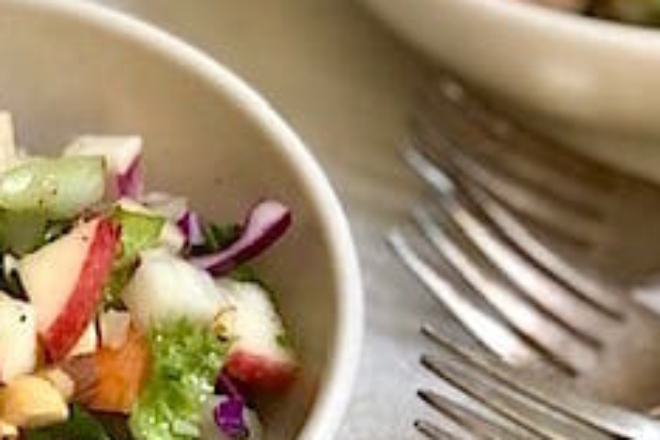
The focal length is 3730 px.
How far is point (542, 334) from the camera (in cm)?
70.8
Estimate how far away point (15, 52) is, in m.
0.72
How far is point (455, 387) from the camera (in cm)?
68.0
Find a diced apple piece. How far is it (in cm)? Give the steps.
Position in the image: (69, 283)
Edges: (46, 351), (94, 221)
Apparent size = √((94 - 46)² + (351 - 221)²) = 139 px
Actual size ≈ 2.4 cm
Distance from the camera = focal length × actual size / apparent size = 3730 × 2.4 / 139 = 64.4 cm
